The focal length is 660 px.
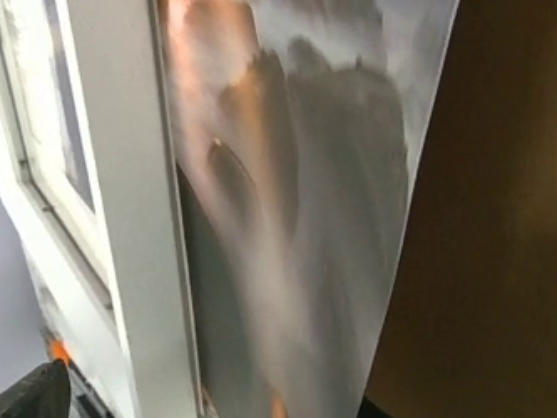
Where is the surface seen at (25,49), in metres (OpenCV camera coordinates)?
(-0.156, -0.099, 0.405)

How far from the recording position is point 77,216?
40.6 cm

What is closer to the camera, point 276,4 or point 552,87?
point 552,87

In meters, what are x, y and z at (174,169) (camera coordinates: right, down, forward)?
(-0.035, -0.013, 0.222)

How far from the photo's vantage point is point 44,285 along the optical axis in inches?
25.83

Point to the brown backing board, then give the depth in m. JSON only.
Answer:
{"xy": [521, 136], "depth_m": 0.103}

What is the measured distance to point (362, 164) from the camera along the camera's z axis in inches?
4.98

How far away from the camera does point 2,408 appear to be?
106 mm

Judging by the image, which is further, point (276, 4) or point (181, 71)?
point (181, 71)

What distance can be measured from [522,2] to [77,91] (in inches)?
5.51

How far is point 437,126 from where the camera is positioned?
11.7 cm

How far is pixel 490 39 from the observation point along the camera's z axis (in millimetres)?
103

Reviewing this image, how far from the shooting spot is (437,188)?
12.1 centimetres

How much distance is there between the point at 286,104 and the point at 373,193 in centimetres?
3.6

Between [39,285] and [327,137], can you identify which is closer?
[327,137]

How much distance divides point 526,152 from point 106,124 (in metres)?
0.136

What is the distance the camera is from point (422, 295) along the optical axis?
0.132 m

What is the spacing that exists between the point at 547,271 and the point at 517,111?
2.5 cm
